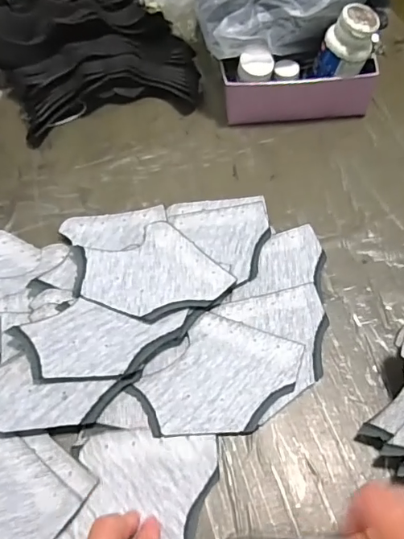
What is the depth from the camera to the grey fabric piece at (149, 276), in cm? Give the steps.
Edges: (82, 296), (215, 263)
Actual span across the view: about 12.7 cm
Span in the image = sqrt((215 - 82)^2 + (296 - 263)^2) = 137 px
Focal length: about 500 px
Depth = focal length * actual span / span in the image = 500 * 12.7 / 137 = 46.4 cm
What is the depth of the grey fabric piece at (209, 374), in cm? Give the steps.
Edges: (134, 384), (295, 384)
Actual span across the view: about 13.6 cm
Span in the image = 295 - 134 = 161 px
Depth = focal length * actual span / span in the image = 500 * 13.6 / 161 = 42.2 cm
